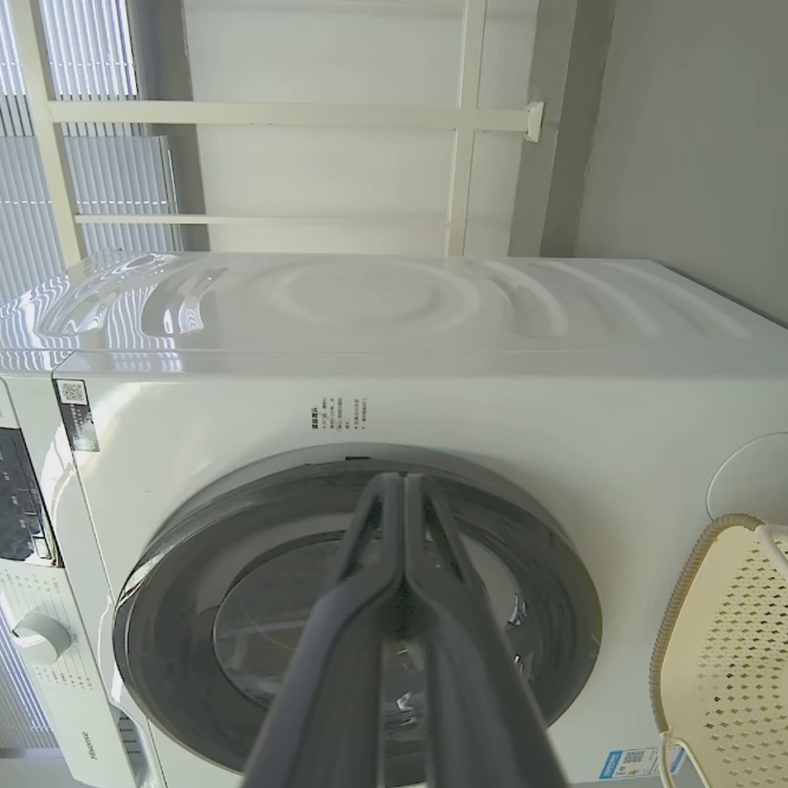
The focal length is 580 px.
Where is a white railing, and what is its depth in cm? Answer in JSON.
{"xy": [51, 111], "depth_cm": 99.2}
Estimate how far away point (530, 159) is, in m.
1.076
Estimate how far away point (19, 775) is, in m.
1.702
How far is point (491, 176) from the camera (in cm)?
112.9
